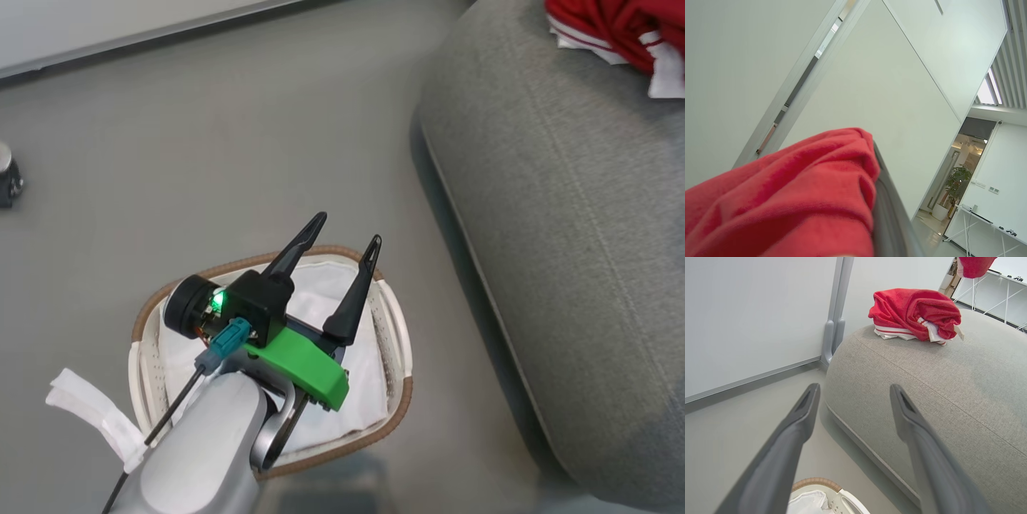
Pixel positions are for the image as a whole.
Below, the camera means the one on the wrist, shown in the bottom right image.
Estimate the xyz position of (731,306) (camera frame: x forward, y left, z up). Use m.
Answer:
(0.403, 0.307, 0.195)

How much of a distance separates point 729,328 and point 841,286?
40.0cm

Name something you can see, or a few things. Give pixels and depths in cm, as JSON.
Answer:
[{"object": "sofa", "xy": [960, 400], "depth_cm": 30.4}]

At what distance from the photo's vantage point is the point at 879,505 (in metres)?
0.452

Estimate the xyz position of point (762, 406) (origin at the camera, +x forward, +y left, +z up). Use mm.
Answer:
(580, 317, -72)

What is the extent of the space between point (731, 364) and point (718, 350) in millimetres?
58

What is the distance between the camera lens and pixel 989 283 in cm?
314.4

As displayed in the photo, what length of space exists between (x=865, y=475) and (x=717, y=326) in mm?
557

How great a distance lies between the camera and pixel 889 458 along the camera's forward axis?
0.395 m

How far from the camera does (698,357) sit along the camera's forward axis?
41.3 centimetres

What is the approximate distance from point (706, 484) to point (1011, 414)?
25.11 inches

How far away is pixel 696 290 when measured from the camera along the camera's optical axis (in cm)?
33.5

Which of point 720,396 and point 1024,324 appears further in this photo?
point 1024,324

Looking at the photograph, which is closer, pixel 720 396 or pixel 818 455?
pixel 818 455

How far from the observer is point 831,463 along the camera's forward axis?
1.642 ft

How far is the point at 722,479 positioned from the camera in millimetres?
399

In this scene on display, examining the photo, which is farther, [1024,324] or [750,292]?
[1024,324]

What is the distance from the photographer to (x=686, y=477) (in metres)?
0.379
